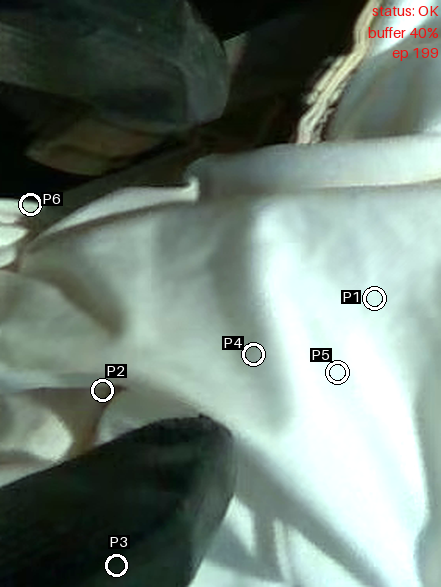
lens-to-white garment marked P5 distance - 12.7 centimetres
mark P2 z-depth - 14.6 centimetres
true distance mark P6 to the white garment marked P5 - 10.1 centimetres
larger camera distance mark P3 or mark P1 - Mark P1
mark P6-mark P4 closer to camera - Mark P4
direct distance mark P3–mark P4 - 5.9 centimetres
